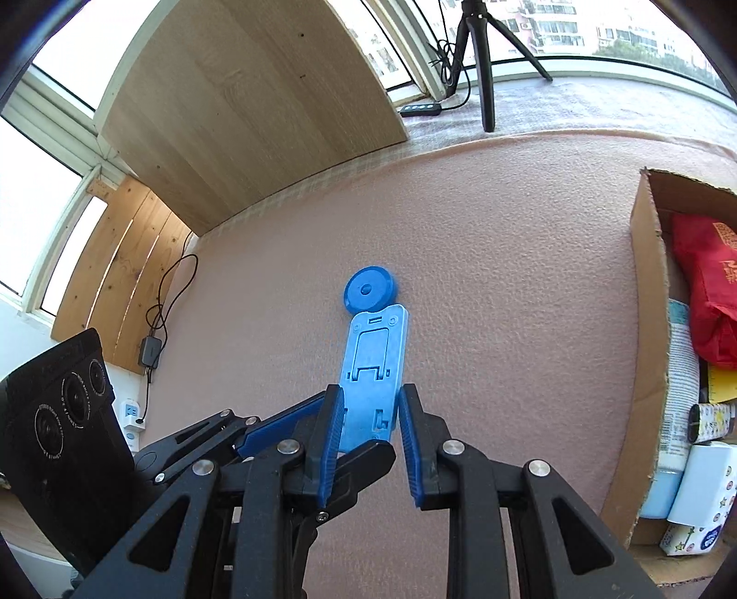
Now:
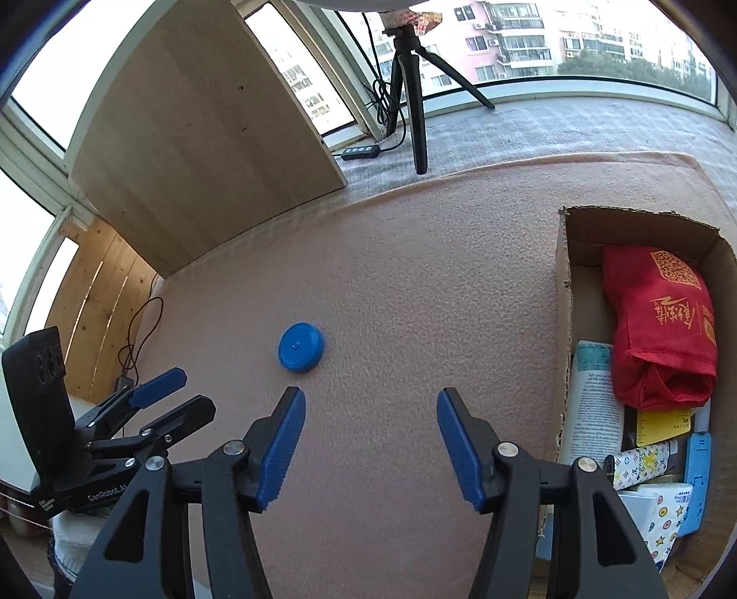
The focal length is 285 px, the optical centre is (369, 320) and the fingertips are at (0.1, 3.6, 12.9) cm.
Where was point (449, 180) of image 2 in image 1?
[520, 139]
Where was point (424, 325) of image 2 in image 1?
[510, 272]
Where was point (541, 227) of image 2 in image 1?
[613, 190]
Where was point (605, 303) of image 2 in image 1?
[676, 265]
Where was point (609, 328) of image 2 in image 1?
[680, 288]
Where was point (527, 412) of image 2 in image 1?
[613, 365]
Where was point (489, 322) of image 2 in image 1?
[575, 273]
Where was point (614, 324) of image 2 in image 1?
[686, 284]
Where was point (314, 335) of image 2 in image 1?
[387, 281]
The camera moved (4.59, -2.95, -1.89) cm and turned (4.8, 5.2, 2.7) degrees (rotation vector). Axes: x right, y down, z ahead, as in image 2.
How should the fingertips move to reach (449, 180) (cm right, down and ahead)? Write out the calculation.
Match in image 1: (520, 139)
Lens distortion: too large to triangulate
Depth ≈ 29.0 cm
Right of the camera ≈ 9.1 cm
Down from the camera ≈ -16.1 cm
From the fingertips = (right, down, depth) - fingertips = (9.1, -16.1, 29.0) - (0.1, 3.6, 12.9) = (9.0, -19.7, 16.1) cm
Between the fingers? no
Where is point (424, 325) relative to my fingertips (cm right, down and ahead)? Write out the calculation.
Match in image 1: (510, 272)
Lens distortion: too large to triangulate
Depth ≈ 23.6 cm
Right of the camera = (x - centre x) · depth / focal length = (424 - 369) · 23.6 / 285 = 4.6 cm
Down from the camera = (y - centre y) · depth / focal length = (325 - 320) · 23.6 / 285 = 0.4 cm
From the fingertips = (right, down, depth) - fingertips = (4.6, 0.4, 23.6) - (0.1, 3.6, 12.9) = (4.5, -3.2, 10.7) cm
Between the fingers? no
